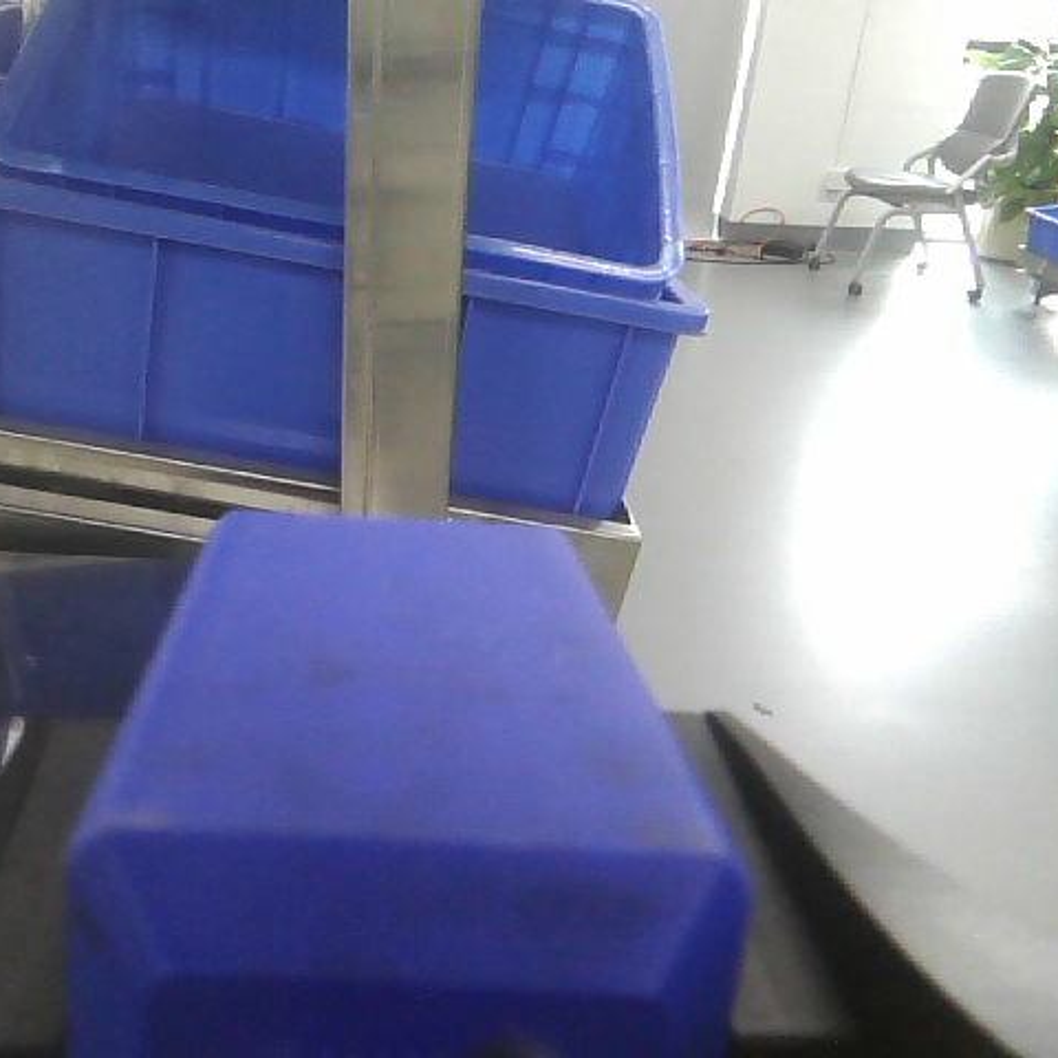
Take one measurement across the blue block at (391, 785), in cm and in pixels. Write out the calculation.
Actual size ≈ 4.1 cm
Edge pixels: (98, 785), (699, 785)
Size in the image = 699 − 98 = 601 px
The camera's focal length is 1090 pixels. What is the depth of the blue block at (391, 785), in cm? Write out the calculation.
Depth = focal length × actual size ÷ size in the image = 1090 × 4.1 ÷ 601 = 7.4 cm
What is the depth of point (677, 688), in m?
1.776
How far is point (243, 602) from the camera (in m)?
0.097
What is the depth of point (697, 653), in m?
1.869
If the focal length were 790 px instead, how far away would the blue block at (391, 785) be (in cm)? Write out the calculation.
Depth = focal length × actual size ÷ size in the image = 790 × 4.1 ÷ 601 = 5.4 cm
